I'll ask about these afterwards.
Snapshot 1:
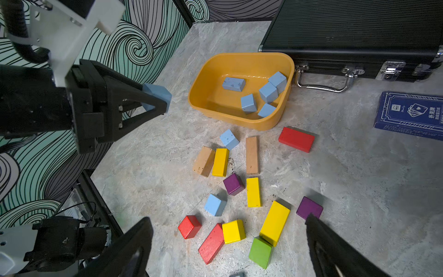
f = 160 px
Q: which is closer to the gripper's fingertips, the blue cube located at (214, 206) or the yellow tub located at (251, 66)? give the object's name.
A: The blue cube
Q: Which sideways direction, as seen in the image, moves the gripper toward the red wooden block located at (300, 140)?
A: Right
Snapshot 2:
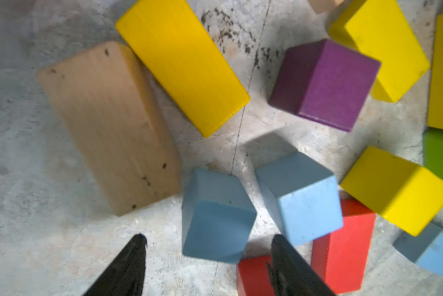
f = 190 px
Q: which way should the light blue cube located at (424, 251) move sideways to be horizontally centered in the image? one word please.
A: Left
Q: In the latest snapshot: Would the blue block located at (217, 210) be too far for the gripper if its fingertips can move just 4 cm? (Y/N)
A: N
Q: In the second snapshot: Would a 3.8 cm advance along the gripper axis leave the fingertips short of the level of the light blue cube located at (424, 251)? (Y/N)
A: N
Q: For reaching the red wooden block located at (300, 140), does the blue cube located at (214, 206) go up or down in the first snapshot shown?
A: Up
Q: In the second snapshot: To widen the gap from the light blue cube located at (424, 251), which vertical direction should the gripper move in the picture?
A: Up
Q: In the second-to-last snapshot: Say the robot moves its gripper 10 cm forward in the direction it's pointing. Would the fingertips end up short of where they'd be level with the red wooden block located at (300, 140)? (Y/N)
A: Y
